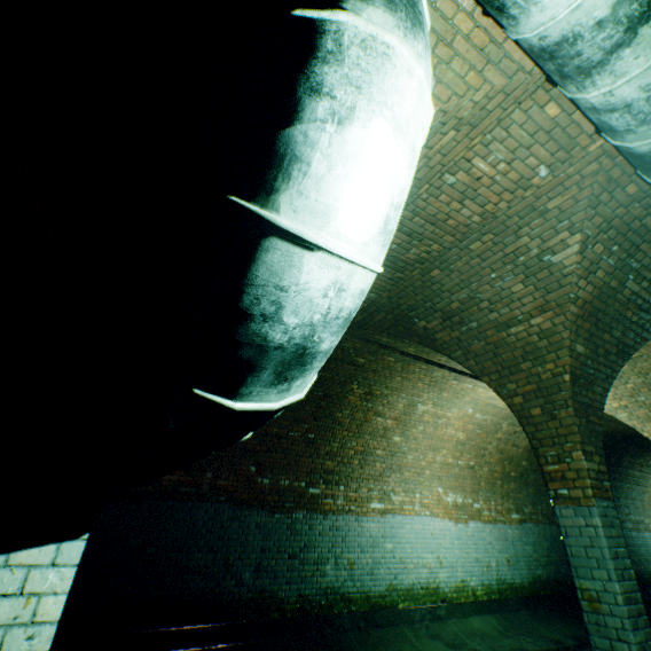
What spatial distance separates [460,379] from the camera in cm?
753

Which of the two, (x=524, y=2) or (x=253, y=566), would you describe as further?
(x=253, y=566)

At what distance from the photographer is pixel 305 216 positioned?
87 cm

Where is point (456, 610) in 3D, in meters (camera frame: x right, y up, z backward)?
(2.88, -6.20, -8.17)

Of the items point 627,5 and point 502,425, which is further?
point 502,425

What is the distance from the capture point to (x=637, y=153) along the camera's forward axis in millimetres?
2099

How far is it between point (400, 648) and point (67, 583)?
7.27 metres

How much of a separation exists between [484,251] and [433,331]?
1.50 m

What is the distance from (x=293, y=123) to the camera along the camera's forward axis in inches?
33.4

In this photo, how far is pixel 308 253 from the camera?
0.90m

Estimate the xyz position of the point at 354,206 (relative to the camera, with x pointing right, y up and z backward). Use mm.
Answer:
(74, 299, -904)

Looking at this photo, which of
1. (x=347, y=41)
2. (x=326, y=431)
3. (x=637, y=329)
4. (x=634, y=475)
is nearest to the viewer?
(x=347, y=41)

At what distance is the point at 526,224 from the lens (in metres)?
3.71

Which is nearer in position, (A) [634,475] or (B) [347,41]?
(B) [347,41]

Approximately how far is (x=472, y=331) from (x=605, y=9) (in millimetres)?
3813

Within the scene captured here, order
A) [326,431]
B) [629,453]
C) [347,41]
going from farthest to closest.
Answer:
[629,453]
[326,431]
[347,41]

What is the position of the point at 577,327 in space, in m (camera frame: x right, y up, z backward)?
(2.93, -0.01, -4.16)

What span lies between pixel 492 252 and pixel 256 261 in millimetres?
3873

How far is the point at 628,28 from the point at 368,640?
8.58m

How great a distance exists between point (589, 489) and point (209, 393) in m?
4.56

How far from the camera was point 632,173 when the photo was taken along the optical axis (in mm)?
3173

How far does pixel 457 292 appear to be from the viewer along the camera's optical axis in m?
4.67

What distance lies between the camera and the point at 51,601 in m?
1.55
